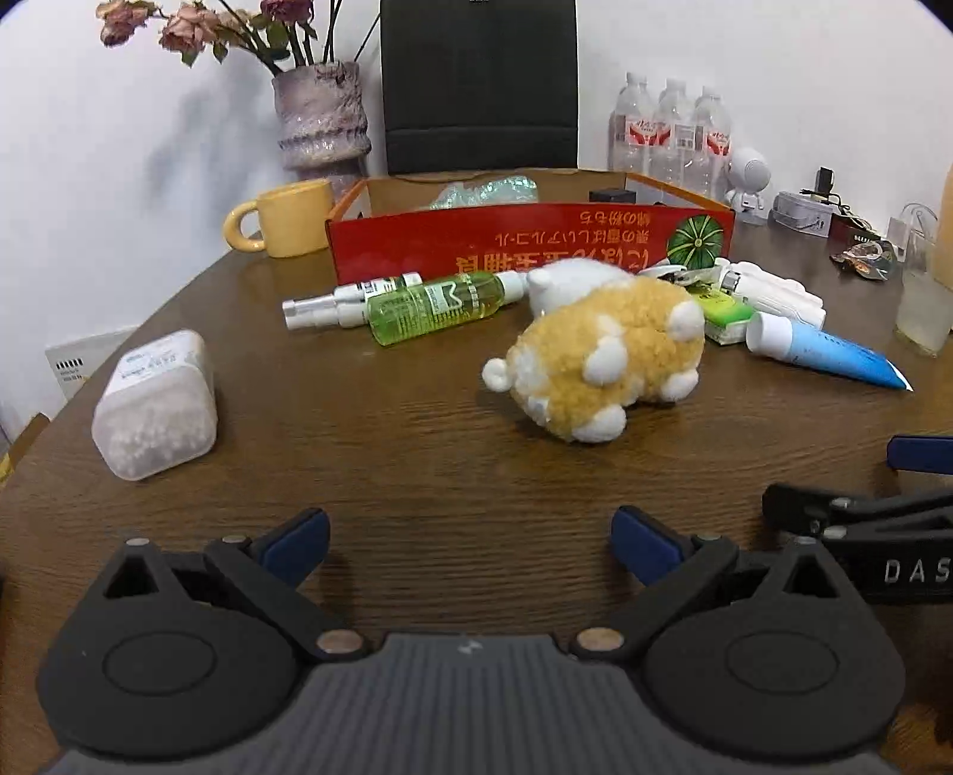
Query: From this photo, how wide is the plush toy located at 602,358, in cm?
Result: 5.1
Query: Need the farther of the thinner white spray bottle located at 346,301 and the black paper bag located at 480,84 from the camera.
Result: black paper bag
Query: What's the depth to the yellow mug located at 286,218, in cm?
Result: 43.8
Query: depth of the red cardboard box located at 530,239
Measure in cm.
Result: 30.6
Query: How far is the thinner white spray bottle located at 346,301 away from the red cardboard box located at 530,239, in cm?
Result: 13.8
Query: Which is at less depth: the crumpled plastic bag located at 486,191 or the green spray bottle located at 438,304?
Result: green spray bottle
